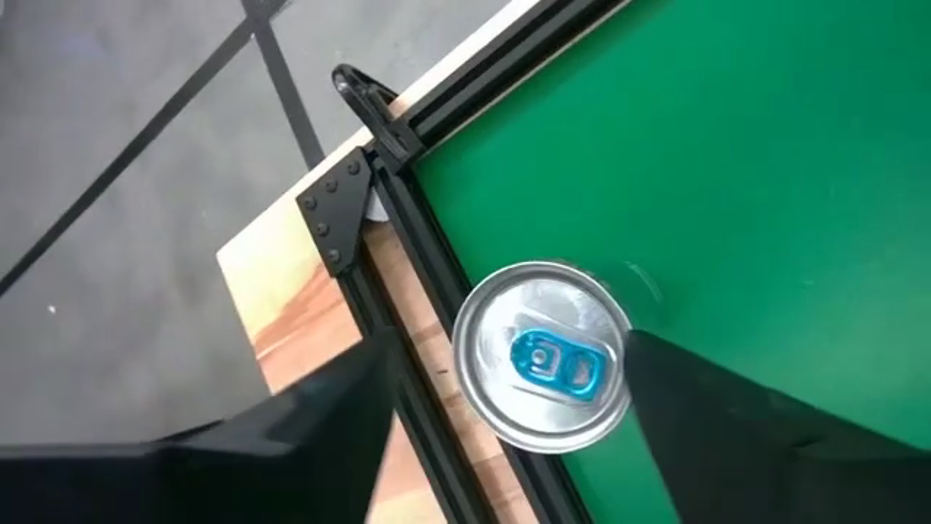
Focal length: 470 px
Adding atmospheric haze in post, where far objects fade toward gray, which of the black frame rail at x=408, y=160 or the slim silver-and-blue can at x=543, y=357 would keep more of its original color?
(A) the slim silver-and-blue can
(B) the black frame rail
A
If the camera's near clipping plane were pushed steadily outward, which of the slim silver-and-blue can at x=543, y=357 or the black frame rail at x=408, y=160 would get clipped first?
(A) the black frame rail
(B) the slim silver-and-blue can
B
Which of the black frame rail at x=408, y=160 or the slim silver-and-blue can at x=543, y=357 leaves more empty space between itself and the bottom of the image?
(A) the slim silver-and-blue can
(B) the black frame rail
B
